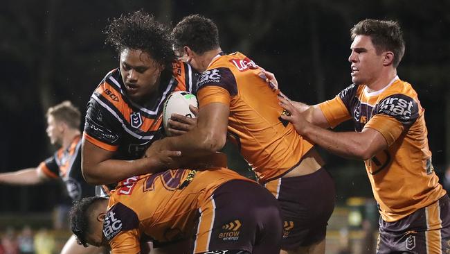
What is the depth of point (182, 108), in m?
9.13
